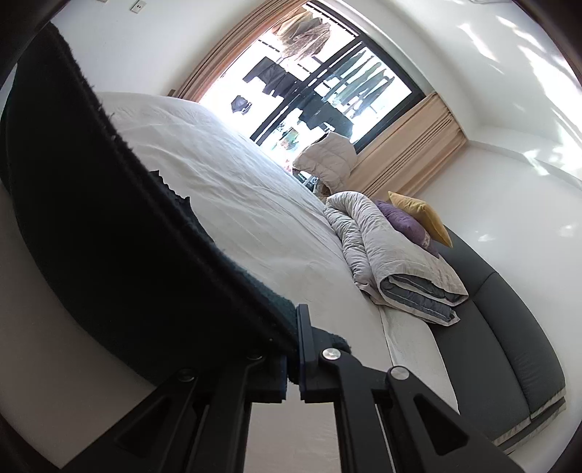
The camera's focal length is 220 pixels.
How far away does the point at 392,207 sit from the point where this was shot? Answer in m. Roughly 1.209 metres
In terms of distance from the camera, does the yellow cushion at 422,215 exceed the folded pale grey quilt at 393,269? Yep
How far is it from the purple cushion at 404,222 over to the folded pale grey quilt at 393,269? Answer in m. Roughly 0.359 metres
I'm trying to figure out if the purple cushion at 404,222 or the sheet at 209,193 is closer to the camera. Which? The sheet
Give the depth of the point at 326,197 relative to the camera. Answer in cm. Roughly 224.2 centimetres
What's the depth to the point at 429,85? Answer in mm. Roughly 1641 millimetres
